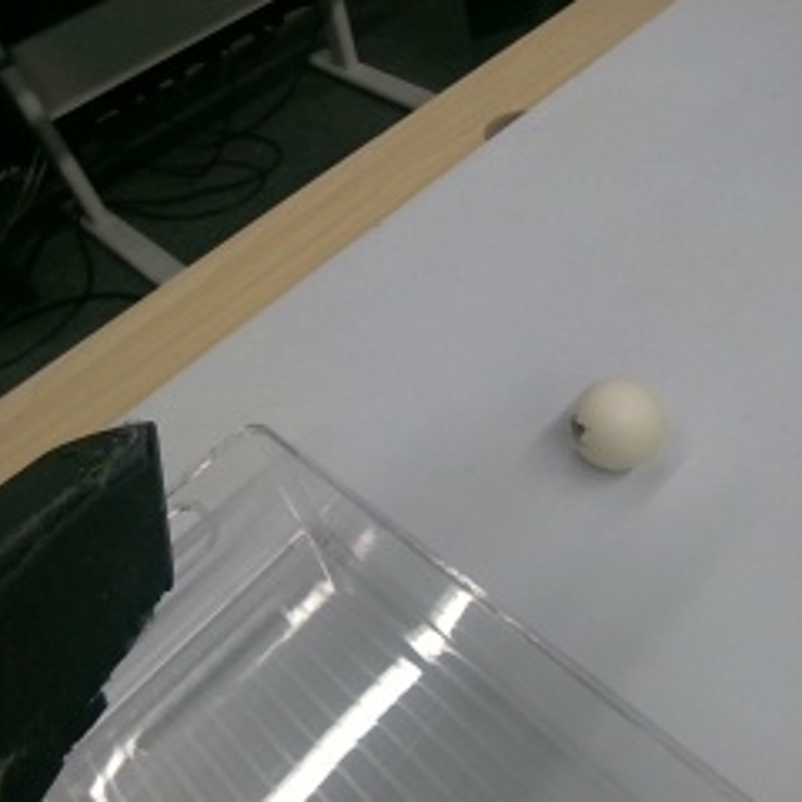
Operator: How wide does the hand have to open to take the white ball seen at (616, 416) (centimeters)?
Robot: 3.9 cm
